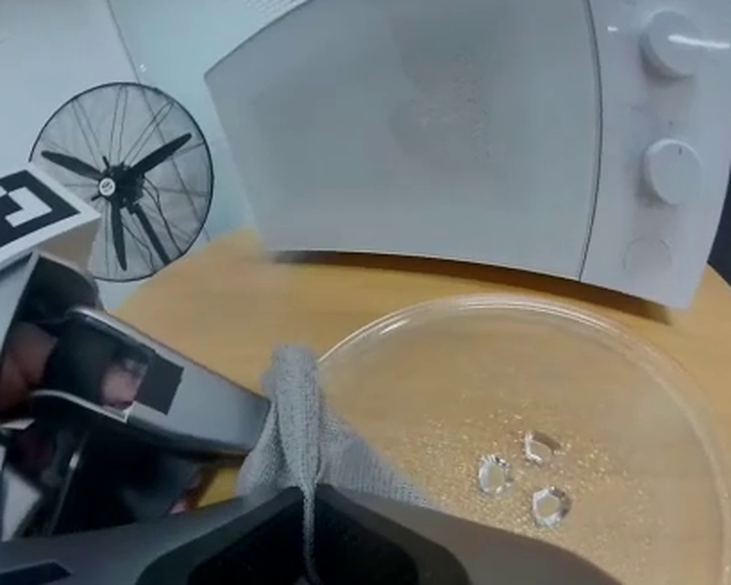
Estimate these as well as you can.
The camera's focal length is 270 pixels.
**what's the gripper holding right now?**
it's holding a grey cloth.

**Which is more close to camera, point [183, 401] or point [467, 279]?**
point [183, 401]

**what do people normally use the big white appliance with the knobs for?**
heating up food

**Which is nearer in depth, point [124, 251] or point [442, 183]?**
point [442, 183]

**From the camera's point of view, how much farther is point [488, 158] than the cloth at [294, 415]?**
9.0 centimetres

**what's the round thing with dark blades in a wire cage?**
a fan

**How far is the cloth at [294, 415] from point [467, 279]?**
20.6 centimetres

